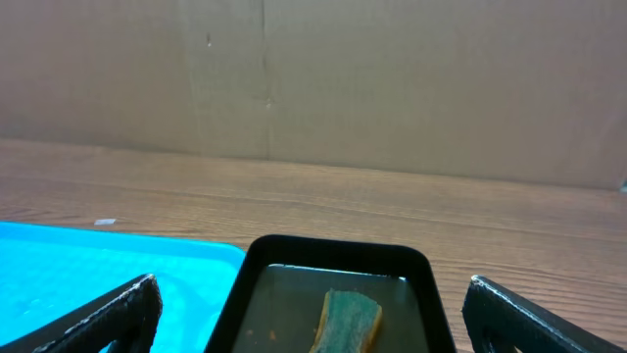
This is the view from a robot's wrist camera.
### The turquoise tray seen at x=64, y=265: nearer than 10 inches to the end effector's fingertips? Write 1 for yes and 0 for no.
0

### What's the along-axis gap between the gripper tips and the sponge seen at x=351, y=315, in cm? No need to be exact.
Still 12 centimeters.

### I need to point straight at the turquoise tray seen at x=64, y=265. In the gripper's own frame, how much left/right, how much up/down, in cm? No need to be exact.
It's 29 centimeters to the left and 17 centimeters down in the gripper's frame.

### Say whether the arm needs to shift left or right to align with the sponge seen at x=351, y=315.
Confirmed: right.

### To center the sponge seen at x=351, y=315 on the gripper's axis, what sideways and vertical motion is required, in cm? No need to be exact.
Aligning the claw with the sponge seen at x=351, y=315 in gripper coordinates takes 3 centimeters to the right and 15 centimeters down.

